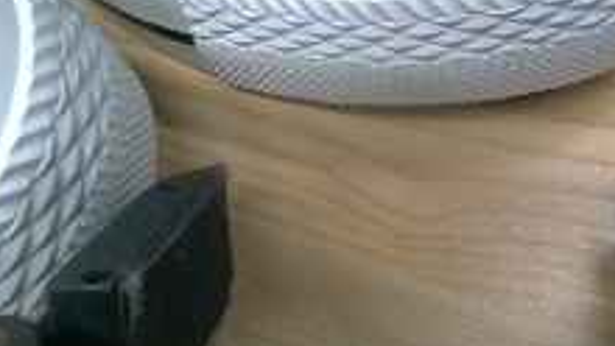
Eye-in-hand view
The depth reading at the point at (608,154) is 113 millimetres.
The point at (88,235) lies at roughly 85 millimetres from the camera.
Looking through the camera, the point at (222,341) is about 108 millimetres away.
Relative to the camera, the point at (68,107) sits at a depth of 87 millimetres.
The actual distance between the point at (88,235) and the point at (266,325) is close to 36 millimetres.
